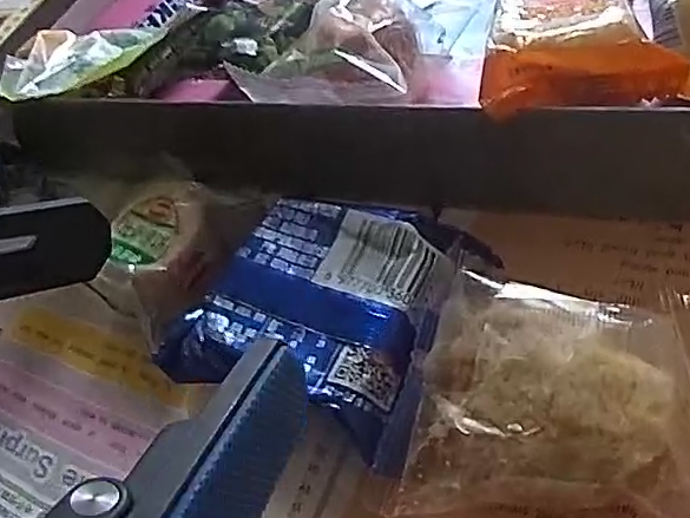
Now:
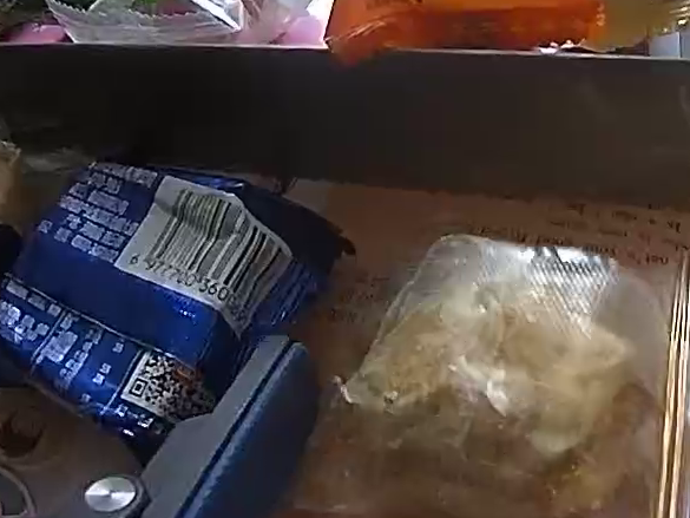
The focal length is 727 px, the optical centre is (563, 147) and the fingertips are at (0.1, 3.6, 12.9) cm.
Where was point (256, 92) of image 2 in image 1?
[415, 141]
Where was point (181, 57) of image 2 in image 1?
[353, 114]
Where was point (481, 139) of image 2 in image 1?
[600, 174]
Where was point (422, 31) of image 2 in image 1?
[554, 92]
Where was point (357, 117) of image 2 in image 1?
[498, 159]
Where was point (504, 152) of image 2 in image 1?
[618, 184]
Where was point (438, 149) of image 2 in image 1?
[565, 182]
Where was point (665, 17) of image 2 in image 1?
out of view
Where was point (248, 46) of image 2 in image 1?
[412, 106]
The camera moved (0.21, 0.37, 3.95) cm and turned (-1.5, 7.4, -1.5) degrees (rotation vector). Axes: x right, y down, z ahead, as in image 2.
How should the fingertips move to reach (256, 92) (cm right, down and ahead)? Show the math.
Match in image 1: (415, 141)
Lens distortion: too large to triangulate
Depth by eye ~ 13.8 cm
Right of the camera ~ -6.2 cm
Down from the camera ~ -1.1 cm
From the fingertips = (right, down, depth) - fingertips = (-6.2, -1.1, 13.8) - (0.1, 3.6, 12.9) = (-6.3, -4.7, 0.9) cm
Would the fingertips close on that exact spot? no
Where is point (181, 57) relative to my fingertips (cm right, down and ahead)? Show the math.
Match in image 1: (353, 114)
Lens distortion: too large to triangulate
Depth by eye ~ 13.2 cm
Right of the camera ~ -7.8 cm
Down from the camera ~ -1.8 cm
From the fingertips = (right, down, depth) - fingertips = (-7.8, -1.8, 13.2) - (0.1, 3.6, 12.9) = (-7.9, -5.4, 0.3) cm
Would the fingertips close on that exact spot? no
